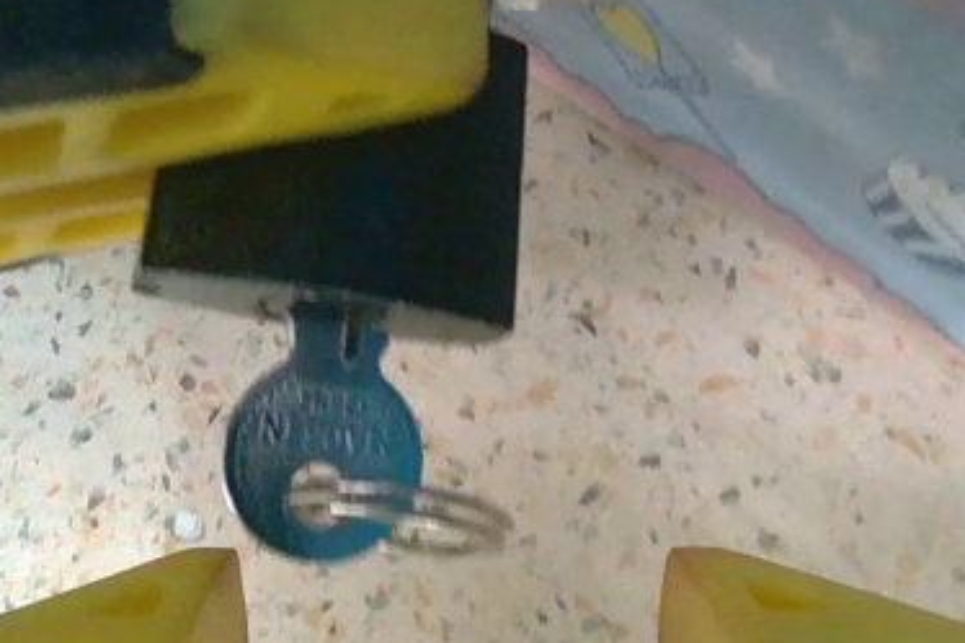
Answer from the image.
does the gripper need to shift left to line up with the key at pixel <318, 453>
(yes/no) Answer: Yes.
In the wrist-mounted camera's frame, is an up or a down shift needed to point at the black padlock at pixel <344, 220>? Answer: Up.
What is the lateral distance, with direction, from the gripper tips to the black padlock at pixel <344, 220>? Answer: Left by 1 centimetre.
